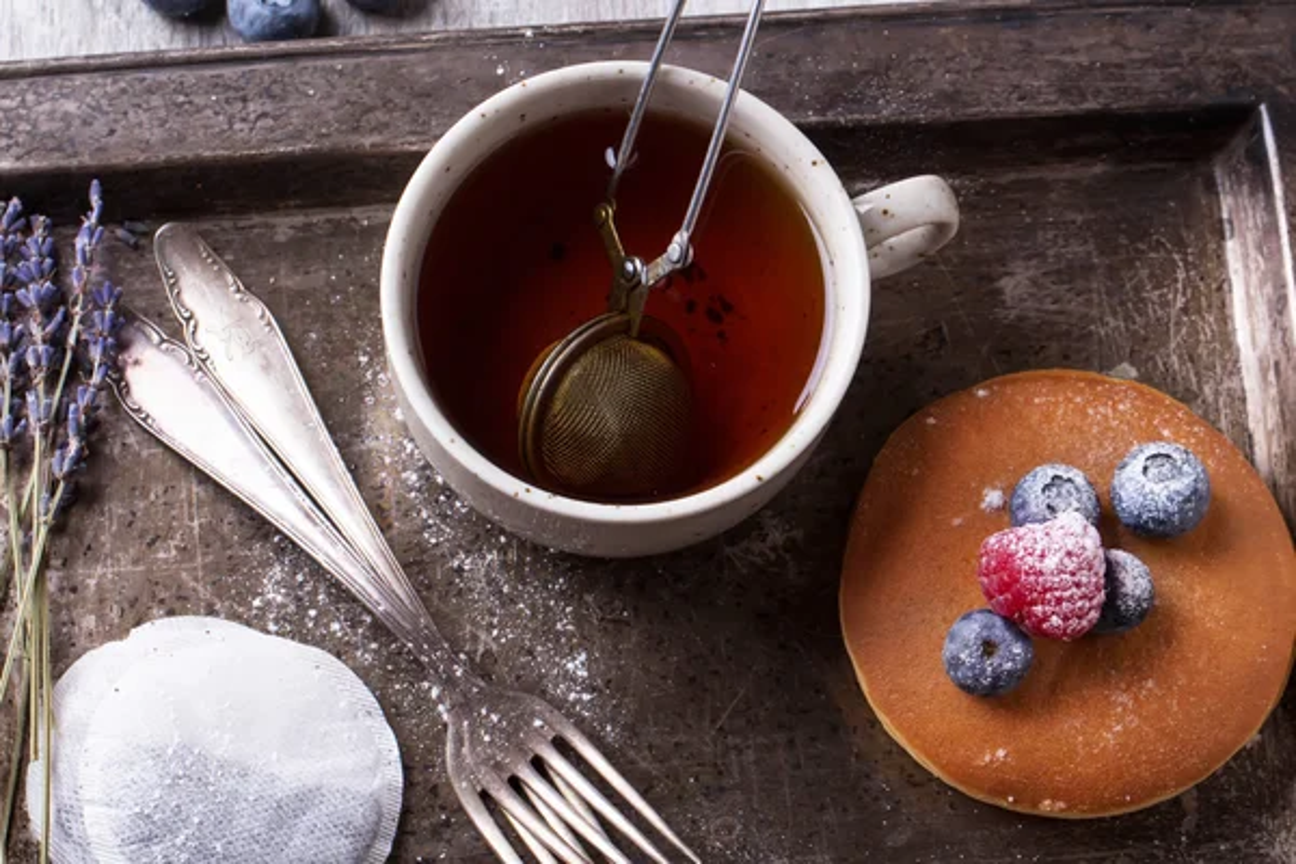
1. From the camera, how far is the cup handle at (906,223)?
35.9 centimetres
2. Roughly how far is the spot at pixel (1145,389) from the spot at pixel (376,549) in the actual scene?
13.7 centimetres
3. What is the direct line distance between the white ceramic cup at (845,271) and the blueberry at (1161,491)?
7.0 centimetres
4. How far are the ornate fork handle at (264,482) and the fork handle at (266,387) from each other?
1.7 centimetres
